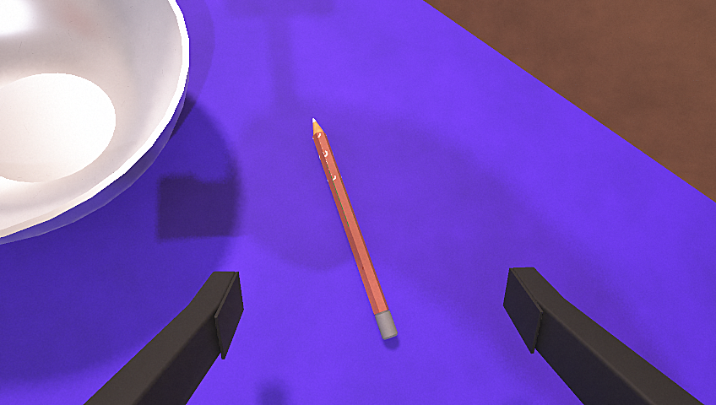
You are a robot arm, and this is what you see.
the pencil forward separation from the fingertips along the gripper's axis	6.3cm
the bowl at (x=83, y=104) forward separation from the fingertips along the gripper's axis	10.1cm
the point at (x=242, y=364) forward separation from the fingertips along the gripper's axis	1.6cm
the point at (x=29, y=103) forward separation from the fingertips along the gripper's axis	9.7cm
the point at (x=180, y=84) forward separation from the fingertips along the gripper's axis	5.3cm
